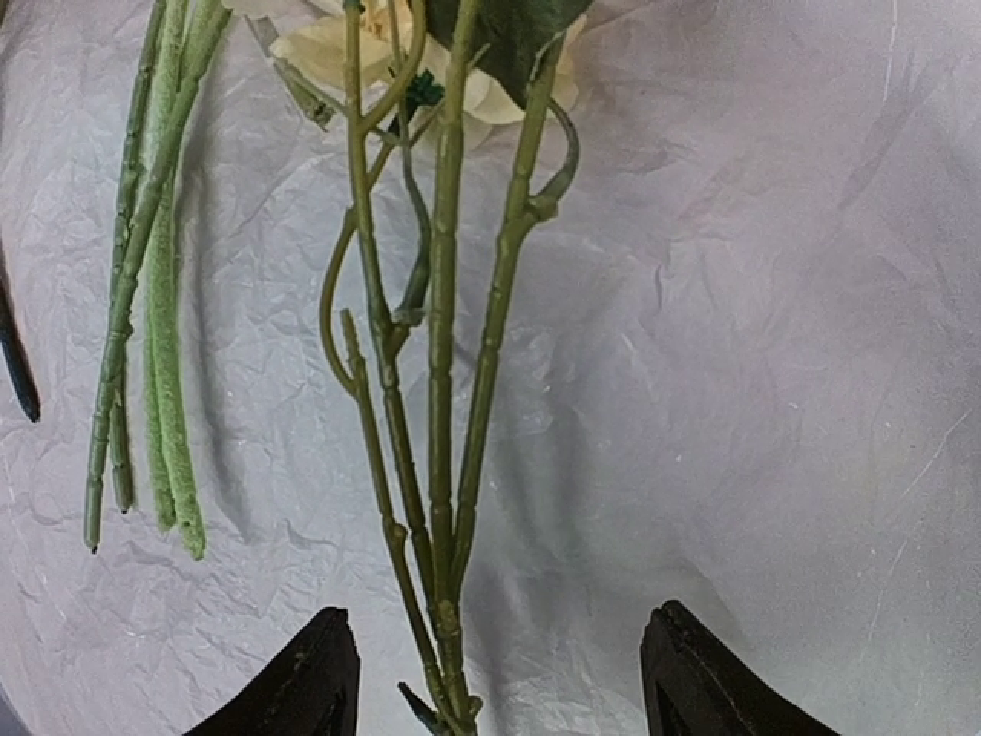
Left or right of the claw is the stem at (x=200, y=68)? left
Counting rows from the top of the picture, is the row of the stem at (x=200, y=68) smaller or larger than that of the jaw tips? smaller
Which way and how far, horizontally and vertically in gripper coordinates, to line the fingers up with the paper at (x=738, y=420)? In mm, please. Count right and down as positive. +51, -32
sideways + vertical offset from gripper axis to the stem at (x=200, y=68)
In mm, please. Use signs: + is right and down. -87, -115
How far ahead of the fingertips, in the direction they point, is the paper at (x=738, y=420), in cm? 2.6
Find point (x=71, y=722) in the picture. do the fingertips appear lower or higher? higher
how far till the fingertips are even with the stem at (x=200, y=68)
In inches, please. 3.3
